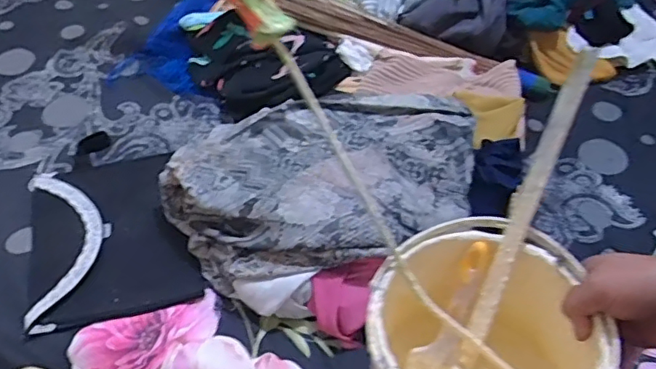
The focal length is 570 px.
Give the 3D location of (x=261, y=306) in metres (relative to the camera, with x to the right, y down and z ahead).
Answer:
(-0.077, 0.141, 0.656)

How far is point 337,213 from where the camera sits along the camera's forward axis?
64.3cm

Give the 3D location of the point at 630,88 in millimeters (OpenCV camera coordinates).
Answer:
(536, -171, 1003)

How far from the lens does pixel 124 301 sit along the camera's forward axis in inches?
27.37

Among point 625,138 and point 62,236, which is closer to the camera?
point 62,236

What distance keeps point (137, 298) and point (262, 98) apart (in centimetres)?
34.0

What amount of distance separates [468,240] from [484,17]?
592mm

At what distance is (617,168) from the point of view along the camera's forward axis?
861mm

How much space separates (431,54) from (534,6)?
0.784 ft

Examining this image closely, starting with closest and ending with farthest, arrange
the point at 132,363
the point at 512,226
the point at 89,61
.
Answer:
the point at 512,226, the point at 132,363, the point at 89,61

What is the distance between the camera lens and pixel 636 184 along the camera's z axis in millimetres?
836

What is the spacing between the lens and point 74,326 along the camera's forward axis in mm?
668

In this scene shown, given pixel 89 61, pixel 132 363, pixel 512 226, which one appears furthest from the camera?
pixel 89 61

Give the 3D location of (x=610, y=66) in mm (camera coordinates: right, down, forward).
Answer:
(507, -212, 1015)

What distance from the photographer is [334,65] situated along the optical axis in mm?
829

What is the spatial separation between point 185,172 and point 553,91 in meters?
0.656

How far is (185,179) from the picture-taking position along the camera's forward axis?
2.277 ft

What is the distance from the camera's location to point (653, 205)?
810mm

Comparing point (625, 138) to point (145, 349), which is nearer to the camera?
point (145, 349)

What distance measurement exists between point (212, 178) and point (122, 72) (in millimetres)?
432

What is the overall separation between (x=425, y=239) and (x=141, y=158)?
0.530 metres

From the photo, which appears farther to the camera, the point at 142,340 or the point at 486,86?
the point at 486,86

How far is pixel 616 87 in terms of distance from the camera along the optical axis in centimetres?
100.3
